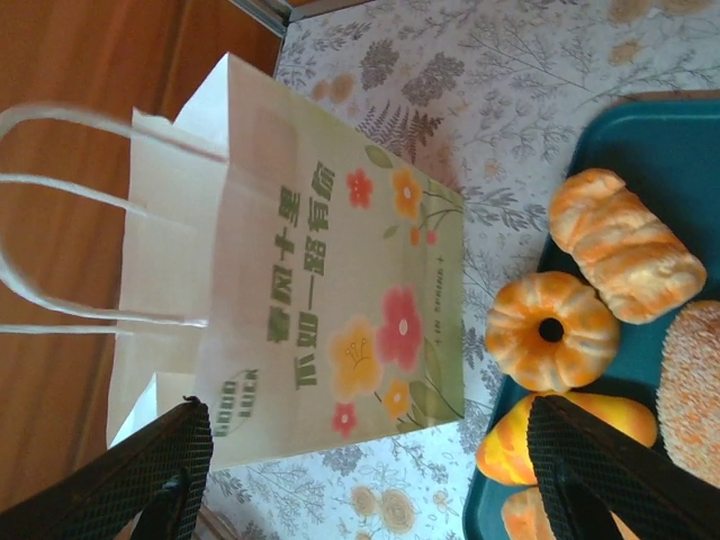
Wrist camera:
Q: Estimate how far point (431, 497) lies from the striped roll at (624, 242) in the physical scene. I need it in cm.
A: Roughly 27.2 cm.
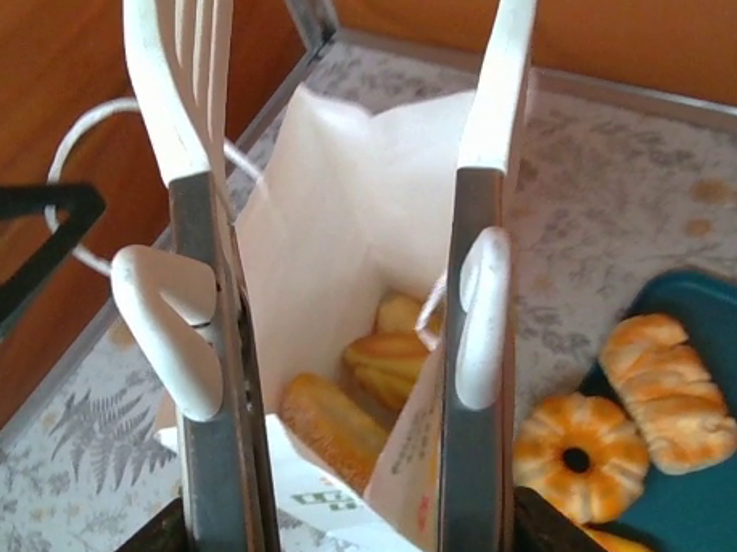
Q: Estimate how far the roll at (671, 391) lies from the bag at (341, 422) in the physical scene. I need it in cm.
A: Roughly 22.5 cm.
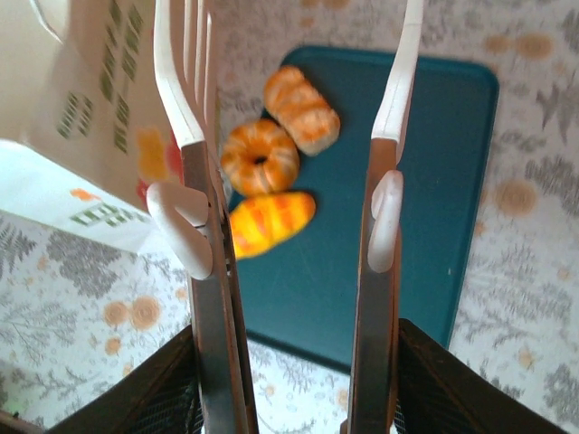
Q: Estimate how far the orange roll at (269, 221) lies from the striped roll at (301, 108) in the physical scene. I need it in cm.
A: Roughly 13.4 cm.
